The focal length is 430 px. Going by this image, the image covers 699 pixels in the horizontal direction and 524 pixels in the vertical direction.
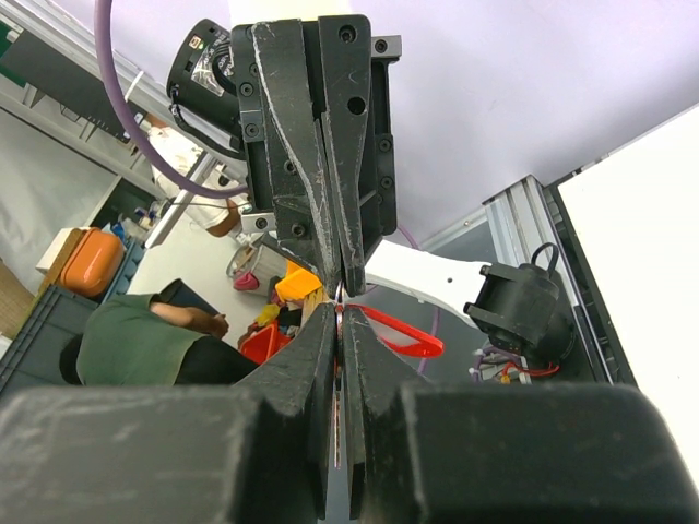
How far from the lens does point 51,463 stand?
30 millimetres

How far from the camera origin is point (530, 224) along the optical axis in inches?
25.60

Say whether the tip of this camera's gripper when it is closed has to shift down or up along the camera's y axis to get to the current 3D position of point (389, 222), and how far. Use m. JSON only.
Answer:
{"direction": "up", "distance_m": 0.038}

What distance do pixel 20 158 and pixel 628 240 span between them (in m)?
3.02

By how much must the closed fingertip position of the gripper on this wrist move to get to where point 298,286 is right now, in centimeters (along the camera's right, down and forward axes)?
(-11.5, 4.5, 90.1)

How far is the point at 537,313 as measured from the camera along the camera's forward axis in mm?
433

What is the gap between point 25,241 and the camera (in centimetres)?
230.6

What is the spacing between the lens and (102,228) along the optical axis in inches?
104.24

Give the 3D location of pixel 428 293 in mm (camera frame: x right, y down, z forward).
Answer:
(93, 37, 490)

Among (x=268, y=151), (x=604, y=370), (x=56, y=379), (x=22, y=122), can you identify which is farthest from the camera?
(x=22, y=122)

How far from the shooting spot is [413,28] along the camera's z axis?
530mm

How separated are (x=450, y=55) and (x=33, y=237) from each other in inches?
101.95

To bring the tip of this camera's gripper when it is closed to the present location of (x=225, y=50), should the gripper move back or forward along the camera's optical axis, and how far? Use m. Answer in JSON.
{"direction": "forward", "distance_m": 0.104}

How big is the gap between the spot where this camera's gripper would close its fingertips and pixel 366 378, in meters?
0.07

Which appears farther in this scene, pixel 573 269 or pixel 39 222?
pixel 39 222

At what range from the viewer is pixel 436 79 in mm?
578

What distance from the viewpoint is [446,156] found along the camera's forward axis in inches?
26.52

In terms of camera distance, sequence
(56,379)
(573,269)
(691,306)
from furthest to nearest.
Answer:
(56,379) > (573,269) > (691,306)

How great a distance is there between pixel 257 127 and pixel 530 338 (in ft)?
1.15

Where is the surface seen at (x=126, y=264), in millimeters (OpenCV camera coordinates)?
(-1238, 24, 2393)

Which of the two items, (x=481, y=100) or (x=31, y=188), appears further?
(x=31, y=188)

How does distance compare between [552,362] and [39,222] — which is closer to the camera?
[552,362]

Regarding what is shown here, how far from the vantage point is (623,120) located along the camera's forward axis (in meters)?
0.62

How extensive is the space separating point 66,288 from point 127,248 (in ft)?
1.59

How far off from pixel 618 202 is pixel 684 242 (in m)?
0.11

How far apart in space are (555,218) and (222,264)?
241.0 centimetres

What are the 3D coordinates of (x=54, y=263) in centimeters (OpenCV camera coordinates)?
(-145.5, 1.6, 211.2)
